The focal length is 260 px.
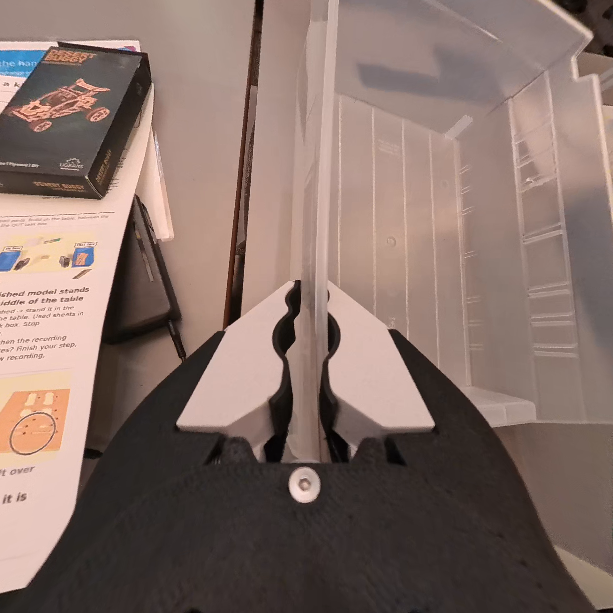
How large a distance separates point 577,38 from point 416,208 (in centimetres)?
14.9

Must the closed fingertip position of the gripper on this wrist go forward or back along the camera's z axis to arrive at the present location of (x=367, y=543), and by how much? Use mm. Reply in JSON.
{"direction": "back", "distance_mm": 110}

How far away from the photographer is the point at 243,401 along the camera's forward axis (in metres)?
0.07

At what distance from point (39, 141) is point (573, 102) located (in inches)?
16.56

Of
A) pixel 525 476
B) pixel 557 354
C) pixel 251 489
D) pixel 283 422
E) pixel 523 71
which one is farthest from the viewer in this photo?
pixel 525 476

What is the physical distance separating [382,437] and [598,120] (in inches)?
10.49

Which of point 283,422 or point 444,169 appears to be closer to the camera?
point 283,422

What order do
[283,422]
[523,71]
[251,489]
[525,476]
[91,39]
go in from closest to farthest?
1. [251,489]
2. [283,422]
3. [523,71]
4. [525,476]
5. [91,39]

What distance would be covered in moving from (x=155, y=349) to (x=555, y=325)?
1.017 ft

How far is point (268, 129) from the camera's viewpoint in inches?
12.30

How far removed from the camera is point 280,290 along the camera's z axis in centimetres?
12.0

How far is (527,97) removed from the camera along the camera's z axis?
0.21m

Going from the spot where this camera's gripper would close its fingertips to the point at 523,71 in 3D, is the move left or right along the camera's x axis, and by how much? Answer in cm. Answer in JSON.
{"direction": "right", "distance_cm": 17.5}

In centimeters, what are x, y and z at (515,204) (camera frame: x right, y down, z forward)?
(17.5, -8.5, 21.5)

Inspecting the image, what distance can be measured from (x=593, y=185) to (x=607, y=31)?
11.165 feet

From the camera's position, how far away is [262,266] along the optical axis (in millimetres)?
258

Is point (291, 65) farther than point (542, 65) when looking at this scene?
Yes

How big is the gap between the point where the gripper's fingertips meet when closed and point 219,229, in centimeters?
15.2

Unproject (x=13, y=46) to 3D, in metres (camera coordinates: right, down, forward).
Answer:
(-0.330, -0.293, 0.290)

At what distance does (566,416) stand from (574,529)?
0.13m

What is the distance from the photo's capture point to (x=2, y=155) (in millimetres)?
207

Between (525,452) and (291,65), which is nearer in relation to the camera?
(525,452)

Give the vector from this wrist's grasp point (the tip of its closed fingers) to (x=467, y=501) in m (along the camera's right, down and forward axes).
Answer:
(0.031, 0.053, -0.102)

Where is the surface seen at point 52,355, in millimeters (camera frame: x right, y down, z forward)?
(-164, 32, 166)

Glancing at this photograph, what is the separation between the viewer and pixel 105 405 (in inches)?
7.85

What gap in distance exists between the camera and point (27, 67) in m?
0.28

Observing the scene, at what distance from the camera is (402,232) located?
0.22 metres
